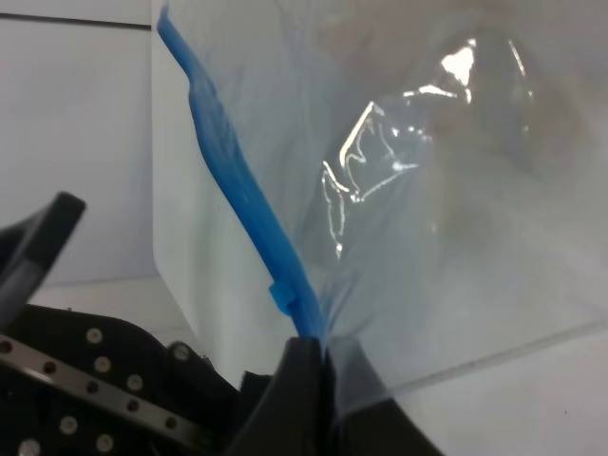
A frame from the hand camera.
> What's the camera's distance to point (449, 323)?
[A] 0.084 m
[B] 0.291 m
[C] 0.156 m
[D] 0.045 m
B
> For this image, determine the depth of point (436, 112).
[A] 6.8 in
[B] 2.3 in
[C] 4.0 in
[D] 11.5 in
D
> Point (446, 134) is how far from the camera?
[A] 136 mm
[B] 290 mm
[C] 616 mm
B
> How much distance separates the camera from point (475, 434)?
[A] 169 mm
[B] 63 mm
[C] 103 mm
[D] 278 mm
D
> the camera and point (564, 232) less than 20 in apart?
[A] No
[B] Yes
B
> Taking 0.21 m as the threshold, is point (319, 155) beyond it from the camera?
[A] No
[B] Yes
B
